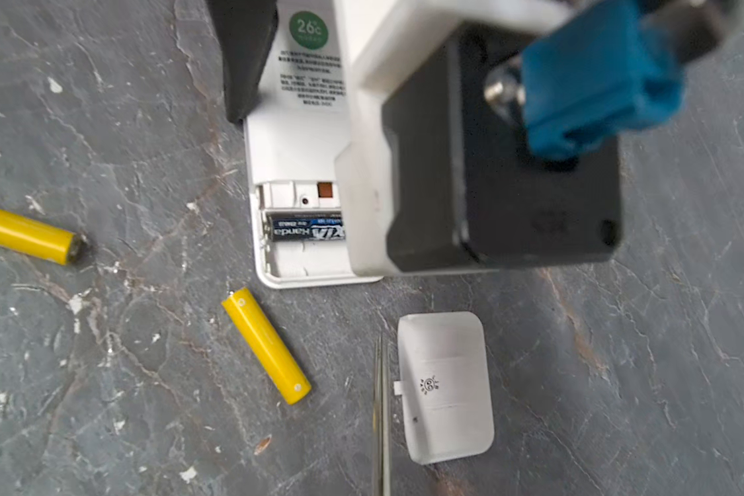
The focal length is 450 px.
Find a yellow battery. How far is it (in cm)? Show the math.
Pixel: (268, 346)
Endpoints: (232, 293), (302, 398)
Apparent span = √((302 − 232)² + (398 − 293)²) = 126 px
Actual span ≈ 4.3 cm
Distance from the camera = focal length × actual span ÷ apparent span = 450 × 4.3 ÷ 126 = 15.4 cm
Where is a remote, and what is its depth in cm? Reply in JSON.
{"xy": [294, 143], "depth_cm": 16.6}
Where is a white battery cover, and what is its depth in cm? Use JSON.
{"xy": [446, 387], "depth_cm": 19.0}
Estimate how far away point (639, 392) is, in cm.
24.1
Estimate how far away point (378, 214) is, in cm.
8.2
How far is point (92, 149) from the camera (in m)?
0.15
